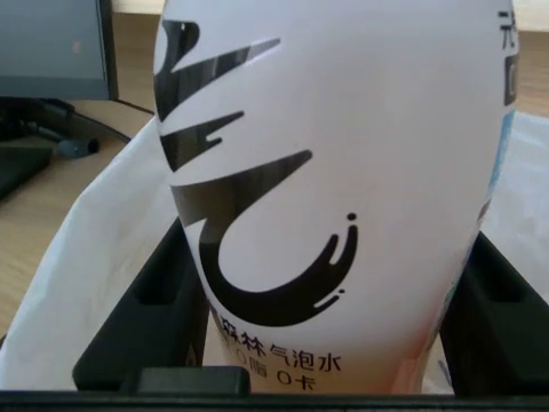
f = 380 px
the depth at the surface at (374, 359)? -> Roughly 3.1 inches from the viewpoint.
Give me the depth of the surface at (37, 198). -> Estimated at 14.3 inches.
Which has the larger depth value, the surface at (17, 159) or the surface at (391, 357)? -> The surface at (17, 159) is further away.
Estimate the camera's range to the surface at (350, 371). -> Maybe 3.1 inches.
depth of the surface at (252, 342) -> Somewhere near 3.2 inches.
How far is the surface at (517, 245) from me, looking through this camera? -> Maybe 6.4 inches.
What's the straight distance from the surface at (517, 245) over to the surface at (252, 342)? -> About 5.5 inches, straight-line.
